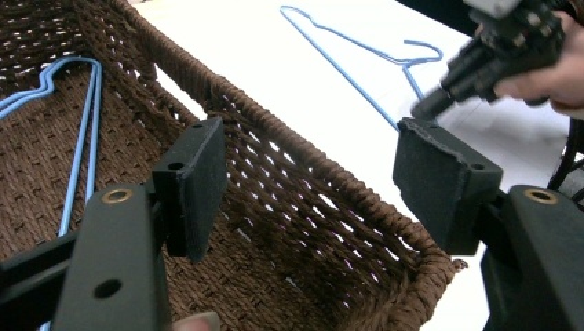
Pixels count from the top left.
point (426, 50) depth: 18.5 inches
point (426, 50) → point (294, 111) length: 10.9 inches
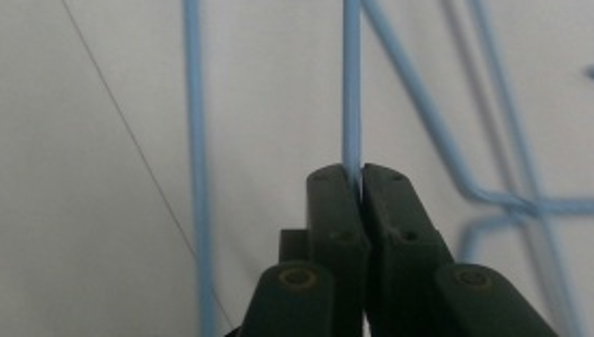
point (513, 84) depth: 7.0 inches
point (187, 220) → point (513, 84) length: 5.2 inches
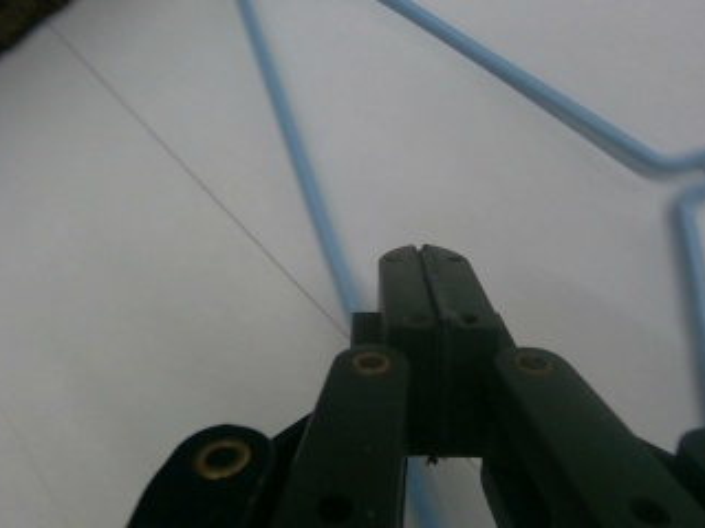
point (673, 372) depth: 4.6 inches
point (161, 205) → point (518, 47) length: 5.3 inches
